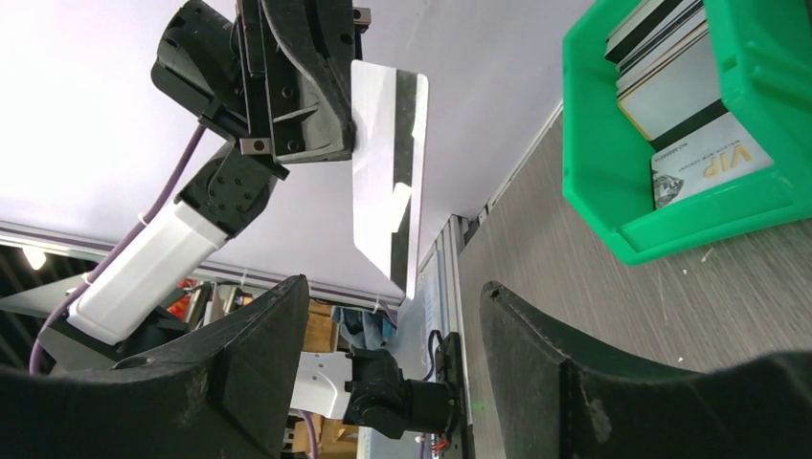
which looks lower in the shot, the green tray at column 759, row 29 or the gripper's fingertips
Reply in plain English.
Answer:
The gripper's fingertips are lower in the shot.
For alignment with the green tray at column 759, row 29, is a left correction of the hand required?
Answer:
no
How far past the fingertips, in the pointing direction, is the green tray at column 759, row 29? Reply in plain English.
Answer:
The remaining forward travel before the fingers are even with the green tray at column 759, row 29 is 11.2 centimetres.
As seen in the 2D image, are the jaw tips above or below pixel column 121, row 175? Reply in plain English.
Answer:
The jaw tips appear below pixel column 121, row 175 in the 2D image.
